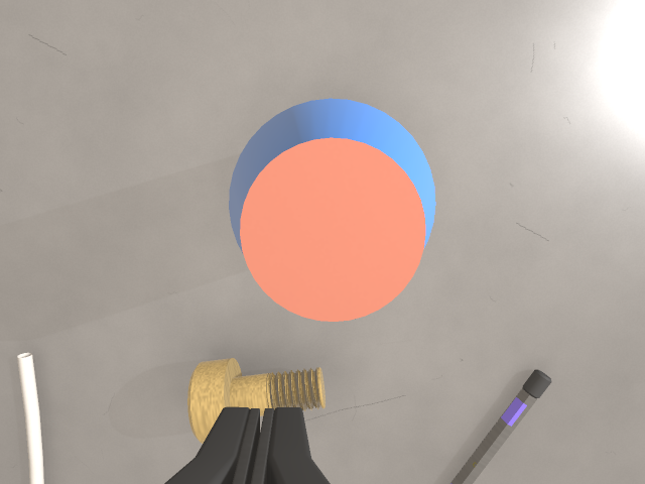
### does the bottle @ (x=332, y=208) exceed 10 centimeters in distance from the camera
No

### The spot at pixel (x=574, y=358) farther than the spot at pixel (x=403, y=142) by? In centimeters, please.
12.5 centimeters

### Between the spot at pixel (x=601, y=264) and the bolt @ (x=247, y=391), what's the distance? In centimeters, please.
18.4 centimeters

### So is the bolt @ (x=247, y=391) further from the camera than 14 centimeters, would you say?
Yes

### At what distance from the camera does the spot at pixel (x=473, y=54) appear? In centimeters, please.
20.4 centimeters

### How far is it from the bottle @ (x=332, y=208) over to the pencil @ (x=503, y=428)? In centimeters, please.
20.8 centimeters

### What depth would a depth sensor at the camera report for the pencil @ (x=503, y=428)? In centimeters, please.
22.8 centimeters

